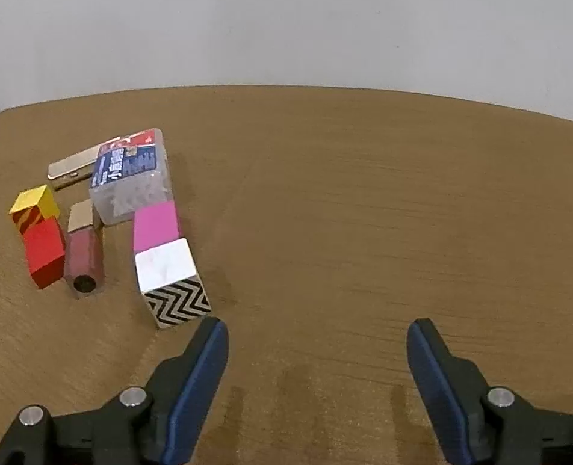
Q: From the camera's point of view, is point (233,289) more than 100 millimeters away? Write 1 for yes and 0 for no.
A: 1
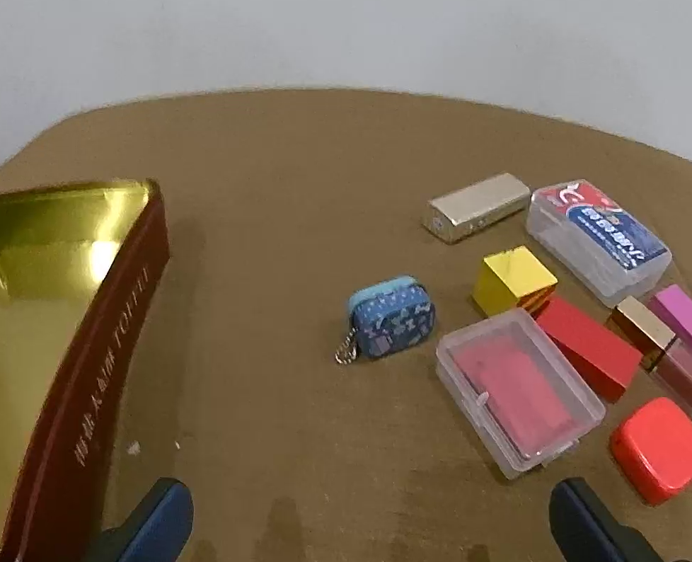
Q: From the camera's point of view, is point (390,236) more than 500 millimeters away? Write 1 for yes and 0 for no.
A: 0
